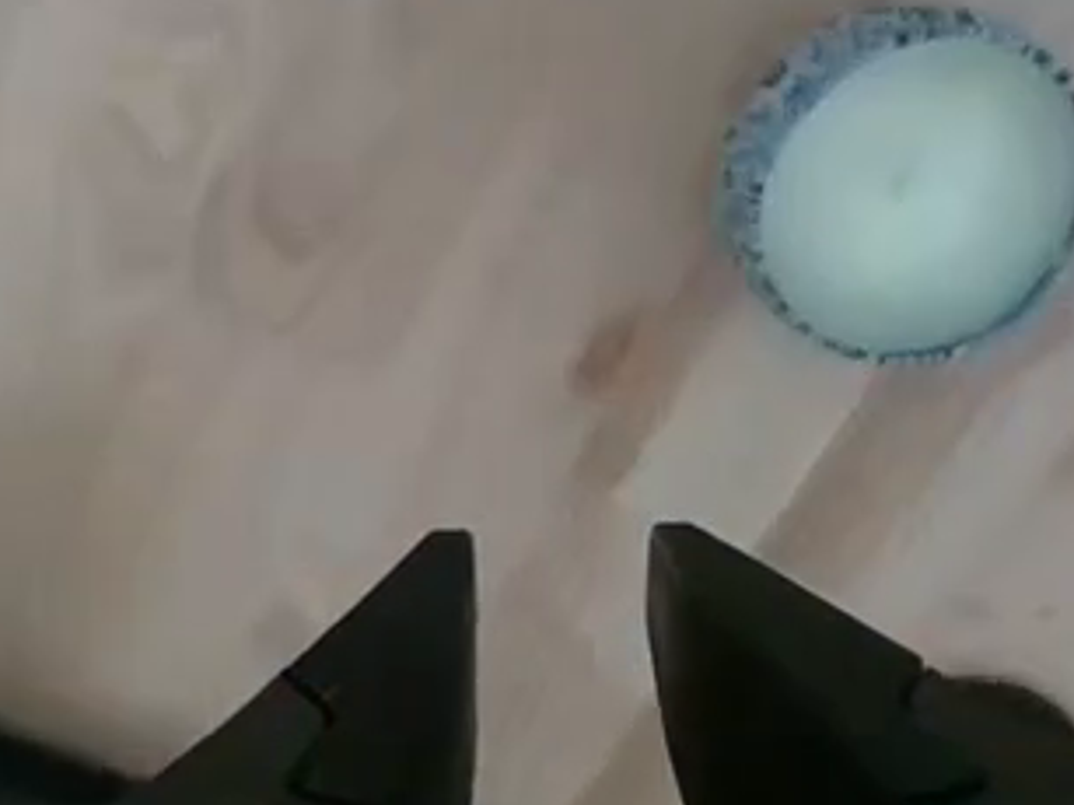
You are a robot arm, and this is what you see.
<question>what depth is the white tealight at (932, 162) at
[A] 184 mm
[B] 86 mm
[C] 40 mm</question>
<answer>A</answer>
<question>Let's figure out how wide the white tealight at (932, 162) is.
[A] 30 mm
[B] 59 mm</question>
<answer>B</answer>
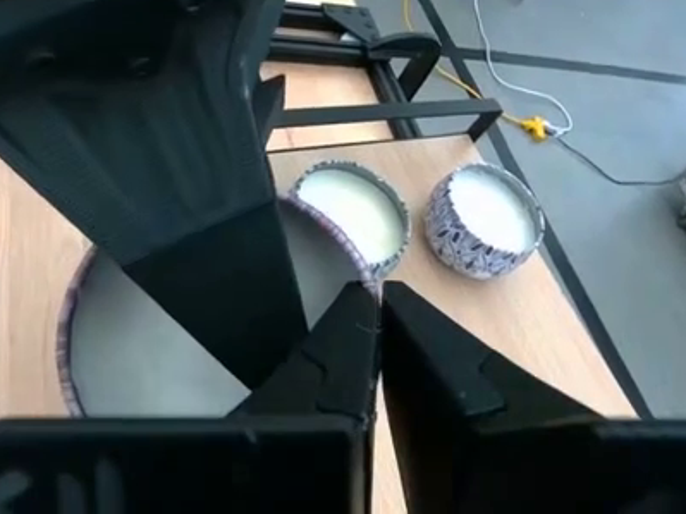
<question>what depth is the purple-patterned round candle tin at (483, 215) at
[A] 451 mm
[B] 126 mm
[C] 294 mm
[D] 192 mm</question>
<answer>C</answer>
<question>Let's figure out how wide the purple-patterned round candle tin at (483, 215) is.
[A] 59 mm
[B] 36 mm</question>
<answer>A</answer>
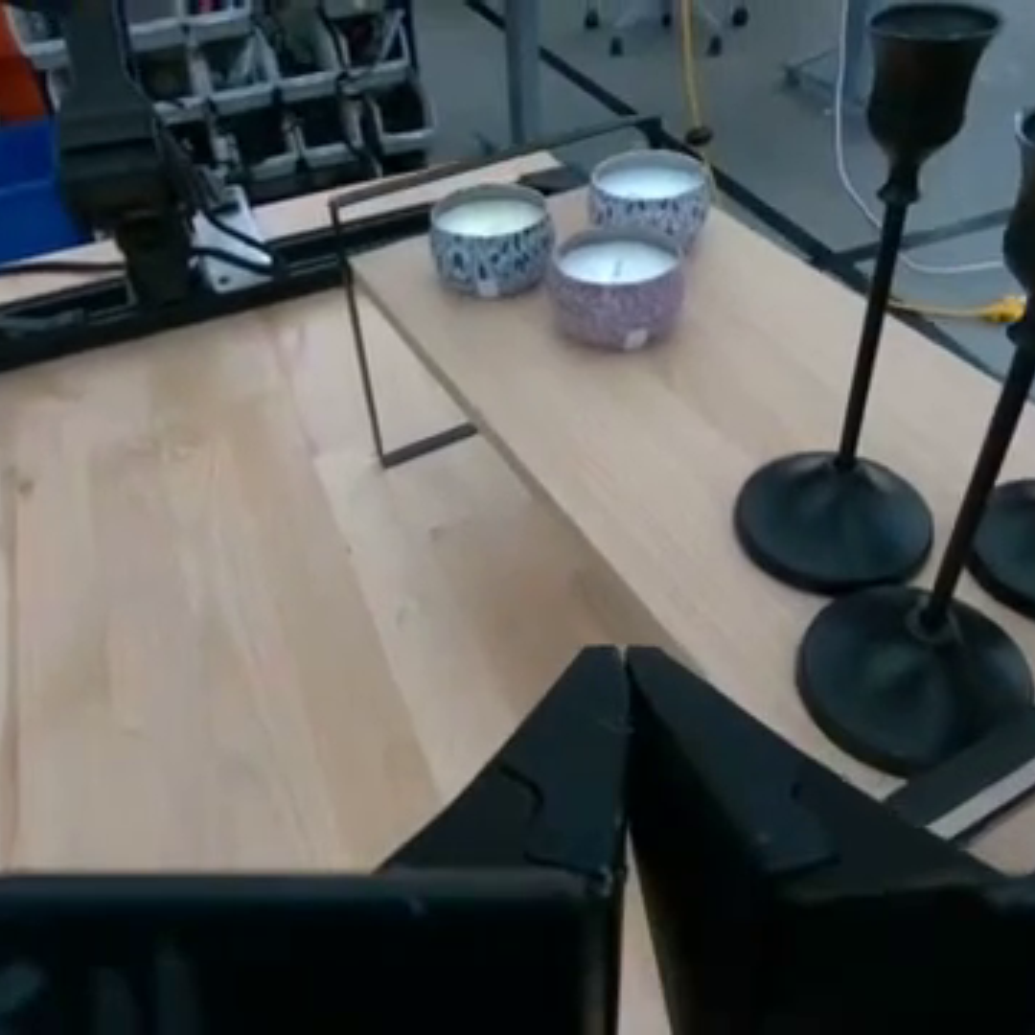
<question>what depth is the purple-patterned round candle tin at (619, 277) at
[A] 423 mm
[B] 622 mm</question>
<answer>A</answer>
